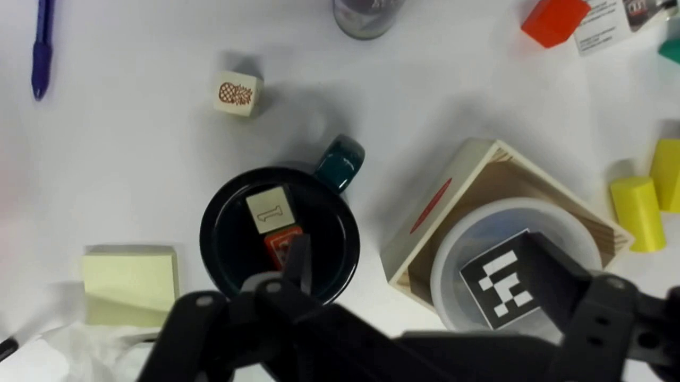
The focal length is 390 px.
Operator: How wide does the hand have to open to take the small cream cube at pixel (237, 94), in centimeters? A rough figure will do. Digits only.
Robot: 3
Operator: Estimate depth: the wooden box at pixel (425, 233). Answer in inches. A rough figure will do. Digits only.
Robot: 11
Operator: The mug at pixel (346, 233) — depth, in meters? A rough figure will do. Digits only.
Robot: 0.26
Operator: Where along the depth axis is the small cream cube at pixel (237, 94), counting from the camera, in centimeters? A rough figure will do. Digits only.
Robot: 29
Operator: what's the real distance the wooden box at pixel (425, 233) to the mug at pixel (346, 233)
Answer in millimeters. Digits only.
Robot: 60
